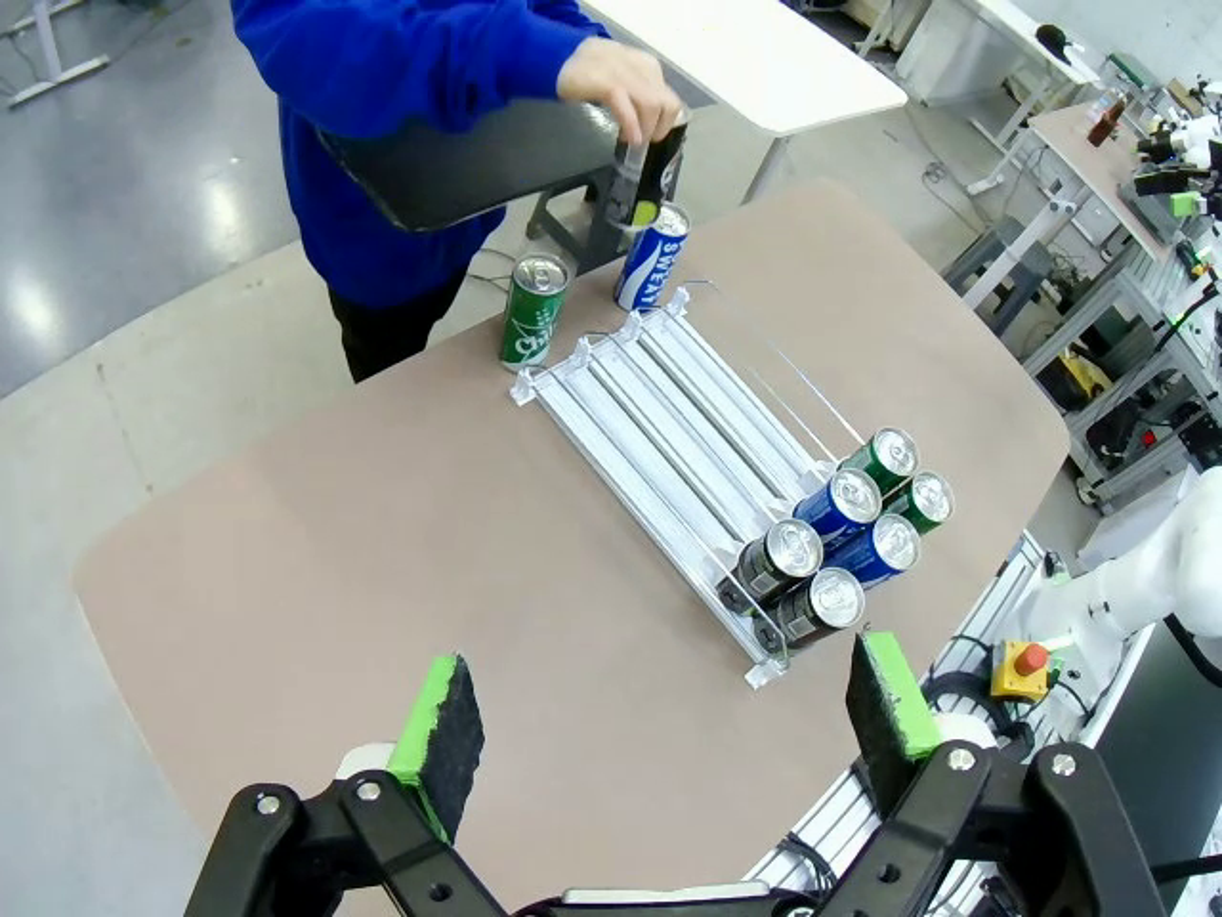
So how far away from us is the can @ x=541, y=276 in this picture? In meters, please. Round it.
0.61
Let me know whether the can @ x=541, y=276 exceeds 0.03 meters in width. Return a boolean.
True
